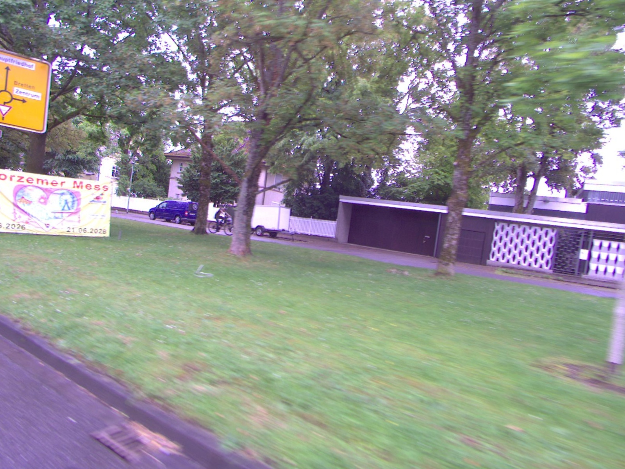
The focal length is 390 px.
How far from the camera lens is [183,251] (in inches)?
435

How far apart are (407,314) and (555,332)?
2.44 metres

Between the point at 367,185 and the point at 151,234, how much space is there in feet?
62.4

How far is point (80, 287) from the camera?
6165mm

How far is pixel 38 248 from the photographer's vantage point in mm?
9302

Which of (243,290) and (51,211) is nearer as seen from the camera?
(243,290)

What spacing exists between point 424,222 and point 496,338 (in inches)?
903

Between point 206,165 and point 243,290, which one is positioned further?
point 206,165

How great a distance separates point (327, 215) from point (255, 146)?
19.0 meters

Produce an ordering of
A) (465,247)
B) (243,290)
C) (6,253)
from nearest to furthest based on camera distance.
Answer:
(243,290), (6,253), (465,247)

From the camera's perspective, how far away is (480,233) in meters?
24.2

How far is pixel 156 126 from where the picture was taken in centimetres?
1109

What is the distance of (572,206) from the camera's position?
26.6m

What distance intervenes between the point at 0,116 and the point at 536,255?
83.1ft

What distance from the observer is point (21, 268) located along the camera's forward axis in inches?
280

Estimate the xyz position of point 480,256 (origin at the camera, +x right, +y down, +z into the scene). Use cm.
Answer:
(1063, 135, 2404)

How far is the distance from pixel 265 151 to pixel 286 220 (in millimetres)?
14321

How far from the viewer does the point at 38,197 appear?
1209 cm

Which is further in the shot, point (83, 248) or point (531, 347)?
point (83, 248)

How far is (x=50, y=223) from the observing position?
40.1 feet

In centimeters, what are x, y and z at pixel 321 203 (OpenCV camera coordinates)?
(72, -225, 2953)

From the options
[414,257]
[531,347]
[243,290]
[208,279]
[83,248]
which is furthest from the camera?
[414,257]

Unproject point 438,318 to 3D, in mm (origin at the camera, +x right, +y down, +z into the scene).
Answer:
(2094, 1342, 6319)
